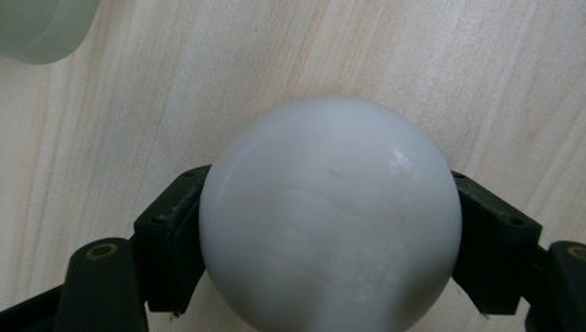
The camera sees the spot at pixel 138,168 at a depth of 10.4 cm.
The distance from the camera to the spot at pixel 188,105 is 10.1 cm.
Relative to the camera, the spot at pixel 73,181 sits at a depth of 10.6 cm.
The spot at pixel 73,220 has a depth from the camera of 10.8 cm.
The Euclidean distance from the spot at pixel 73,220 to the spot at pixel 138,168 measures 3.2 cm.
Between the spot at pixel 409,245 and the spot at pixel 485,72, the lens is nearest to the spot at pixel 409,245.
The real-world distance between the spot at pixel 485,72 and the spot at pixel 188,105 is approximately 9.9 cm.
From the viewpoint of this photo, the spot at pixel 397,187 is 6.5 cm away.
